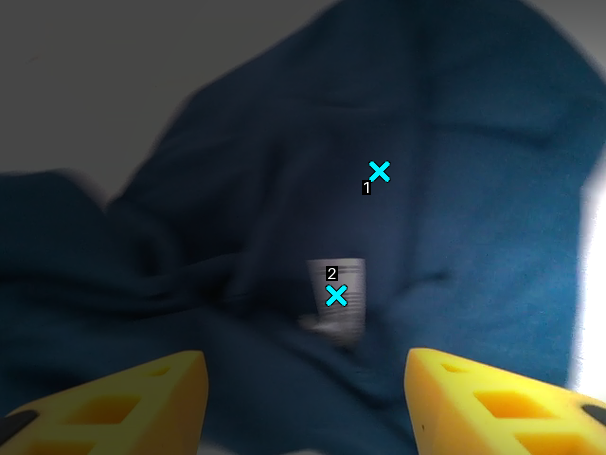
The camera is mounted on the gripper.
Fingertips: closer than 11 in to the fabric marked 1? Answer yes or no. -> Yes
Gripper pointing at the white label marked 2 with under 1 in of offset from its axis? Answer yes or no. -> No
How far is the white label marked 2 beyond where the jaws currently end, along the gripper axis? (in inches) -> 4.6 in
